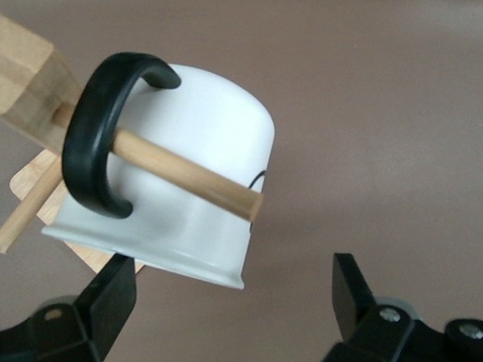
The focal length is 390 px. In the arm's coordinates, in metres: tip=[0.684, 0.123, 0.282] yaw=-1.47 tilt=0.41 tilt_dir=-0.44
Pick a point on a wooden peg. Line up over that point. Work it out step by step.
Wooden peg: pixel (184, 171)
Where the gripper would land: (230, 277)
Offset right in the picture ≈ -0.023 m
Offset up in the picture ≈ 0.039 m
Picture right, in the arm's axes = (cos(yaw), sin(yaw)) = (cos(-1.47), sin(-1.47)) = (0.101, -0.995)
Picture up, in the arm's axes = (-sin(yaw), cos(yaw)) = (0.995, 0.101)
Move = offset right × picture right + offset up × picture up = -0.023 × (0.101, -0.995) + 0.039 × (0.995, 0.101) = (0.036, 0.027) m
Goal = tip + move = (0.684, 0.123) + (0.036, 0.027) = (0.720, 0.150) m
Distance to move = √(0.036² + 0.027²) = 0.045 m
Lined up before the move (within 0.02 m)? 0.045 ≥ 0.02, so no
